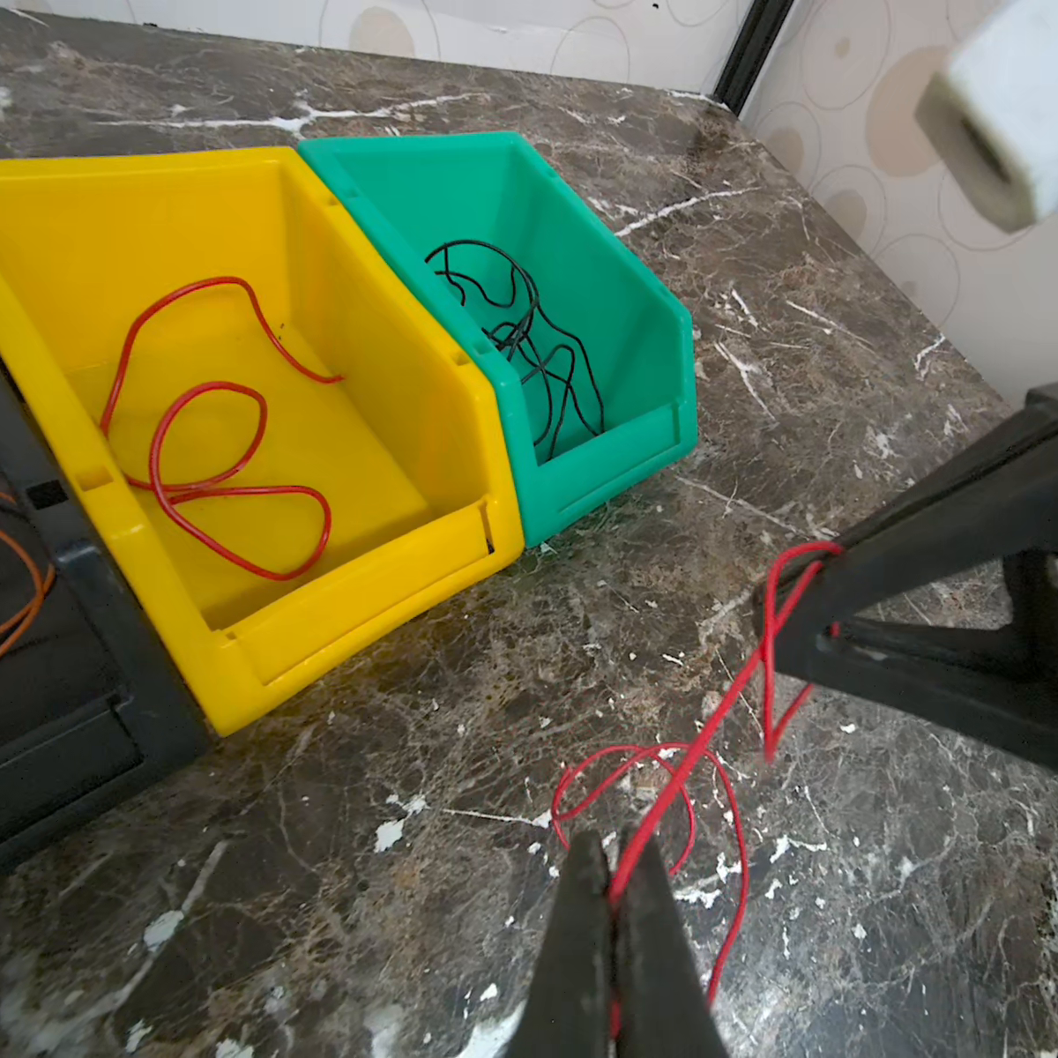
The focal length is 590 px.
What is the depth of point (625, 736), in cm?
25.3
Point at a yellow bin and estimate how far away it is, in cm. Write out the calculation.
Position in the image: (67, 240)
Edge pixels: (117, 157), (393, 627)
Size in pixels = √((393 − 117)² + (627 − 157)²) = 545 px
Physical size ≈ 18.3 cm
Depth = focal length × physical size ÷ size in pixels = 590 × 18.3 ÷ 545 = 19.8 cm
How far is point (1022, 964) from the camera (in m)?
0.267
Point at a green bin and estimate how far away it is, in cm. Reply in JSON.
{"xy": [455, 207], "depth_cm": 31.1}
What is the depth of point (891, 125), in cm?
62.2
